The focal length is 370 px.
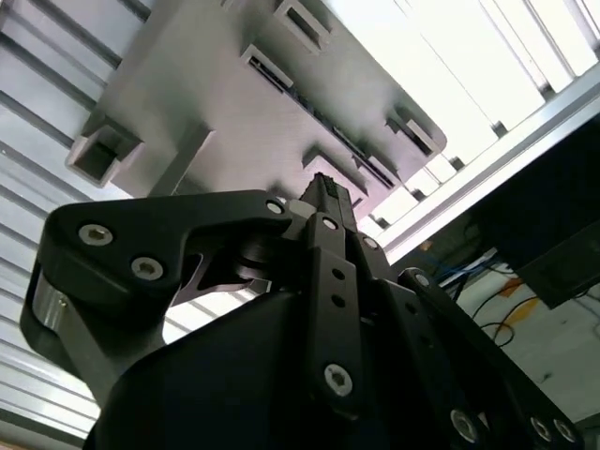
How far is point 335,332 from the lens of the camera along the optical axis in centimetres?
7.7

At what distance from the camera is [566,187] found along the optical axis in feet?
3.283

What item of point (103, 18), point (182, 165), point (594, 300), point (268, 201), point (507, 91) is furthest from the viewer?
point (594, 300)

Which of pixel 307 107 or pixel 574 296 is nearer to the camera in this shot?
pixel 307 107

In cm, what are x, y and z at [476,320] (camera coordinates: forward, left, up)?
(140.9, -67.9, -37.5)

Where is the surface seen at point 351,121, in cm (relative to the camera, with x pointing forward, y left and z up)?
(27.6, -3.9, 7.5)

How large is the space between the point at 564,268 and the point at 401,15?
0.977m

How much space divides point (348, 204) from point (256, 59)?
0.134 metres

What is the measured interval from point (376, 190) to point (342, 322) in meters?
0.238

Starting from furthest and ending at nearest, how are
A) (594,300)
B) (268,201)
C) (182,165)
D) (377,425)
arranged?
(594,300) > (182,165) > (268,201) > (377,425)

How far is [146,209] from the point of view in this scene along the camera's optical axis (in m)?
0.090

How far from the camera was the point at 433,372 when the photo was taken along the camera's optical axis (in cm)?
7.6

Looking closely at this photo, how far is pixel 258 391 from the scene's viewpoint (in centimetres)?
6.6

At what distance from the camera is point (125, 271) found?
0.236 feet

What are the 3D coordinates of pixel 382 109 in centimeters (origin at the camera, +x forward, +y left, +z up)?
(27.1, -6.1, 8.2)

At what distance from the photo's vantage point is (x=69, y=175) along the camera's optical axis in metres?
0.306

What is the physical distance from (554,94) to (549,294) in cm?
92.2

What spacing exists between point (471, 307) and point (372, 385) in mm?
1469

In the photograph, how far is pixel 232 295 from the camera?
384 millimetres

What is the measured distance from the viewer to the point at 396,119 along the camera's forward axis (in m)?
0.275

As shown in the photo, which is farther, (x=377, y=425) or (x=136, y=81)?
(x=136, y=81)

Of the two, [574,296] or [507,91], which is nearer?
[507,91]

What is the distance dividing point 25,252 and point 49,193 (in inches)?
3.07
